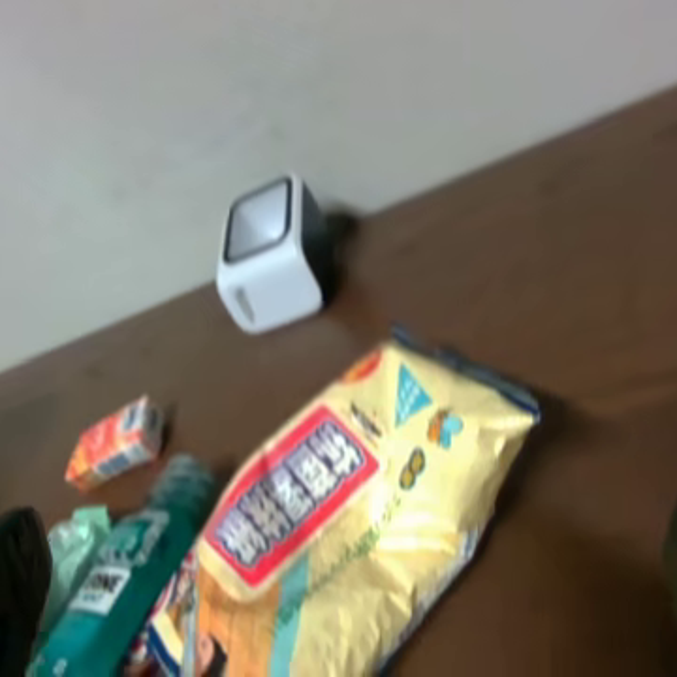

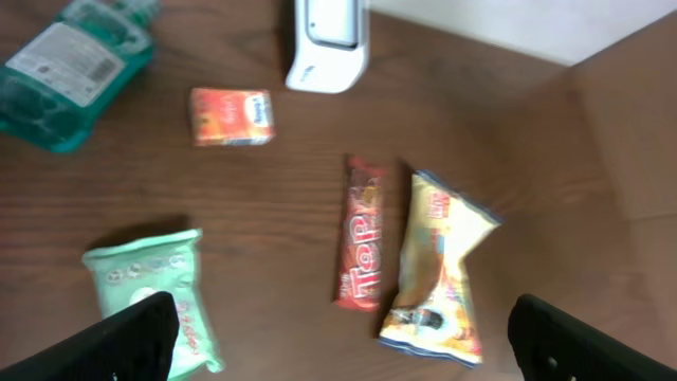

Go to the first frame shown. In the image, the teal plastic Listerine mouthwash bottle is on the left.
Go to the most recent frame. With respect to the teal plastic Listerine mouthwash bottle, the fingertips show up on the right side of the frame.
